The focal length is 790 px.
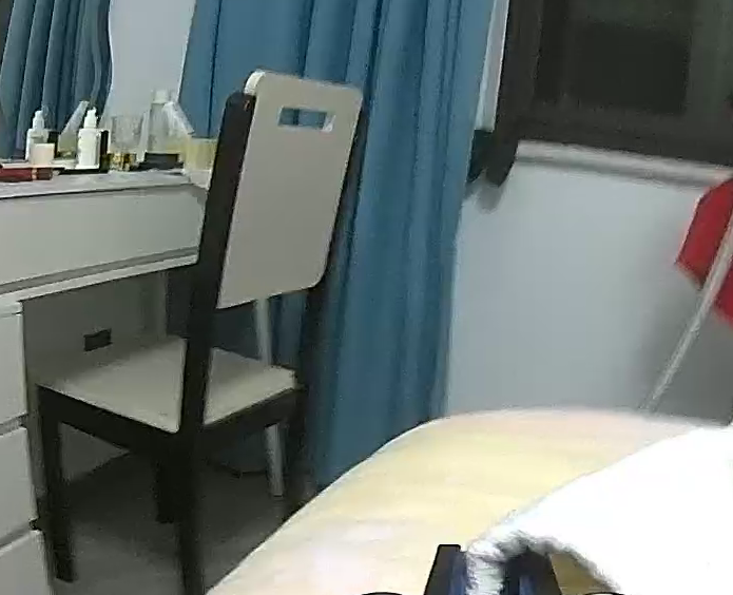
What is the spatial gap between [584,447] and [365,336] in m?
1.34

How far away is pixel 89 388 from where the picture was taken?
4.670 ft

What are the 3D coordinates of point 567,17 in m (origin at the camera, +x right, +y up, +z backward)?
(0.471, 0.696, -1.811)

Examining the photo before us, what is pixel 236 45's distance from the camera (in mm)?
1981

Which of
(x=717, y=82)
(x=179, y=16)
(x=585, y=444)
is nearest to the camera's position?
(x=585, y=444)

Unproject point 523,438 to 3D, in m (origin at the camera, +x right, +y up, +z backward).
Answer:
(0.121, -0.109, -0.600)

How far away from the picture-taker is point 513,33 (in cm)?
183.6

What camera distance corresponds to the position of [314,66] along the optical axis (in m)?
1.90

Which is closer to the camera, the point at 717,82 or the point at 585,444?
the point at 585,444

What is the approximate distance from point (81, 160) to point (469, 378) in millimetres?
1049

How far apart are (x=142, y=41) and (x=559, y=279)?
1.19m

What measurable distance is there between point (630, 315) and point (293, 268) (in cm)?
79.5

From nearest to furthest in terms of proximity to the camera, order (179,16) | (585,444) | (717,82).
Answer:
(585,444)
(717,82)
(179,16)

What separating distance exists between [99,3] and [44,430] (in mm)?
915

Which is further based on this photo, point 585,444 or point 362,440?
point 362,440

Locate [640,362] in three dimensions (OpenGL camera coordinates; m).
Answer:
(0.623, -0.144, -1.723)

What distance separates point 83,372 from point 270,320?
55.7cm

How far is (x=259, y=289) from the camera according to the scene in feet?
4.39

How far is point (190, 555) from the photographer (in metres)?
1.33

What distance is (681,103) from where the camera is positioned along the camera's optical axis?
169.4 centimetres

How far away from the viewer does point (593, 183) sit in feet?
5.70

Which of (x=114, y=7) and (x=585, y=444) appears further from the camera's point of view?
(x=114, y=7)

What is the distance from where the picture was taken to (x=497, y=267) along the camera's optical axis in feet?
6.12
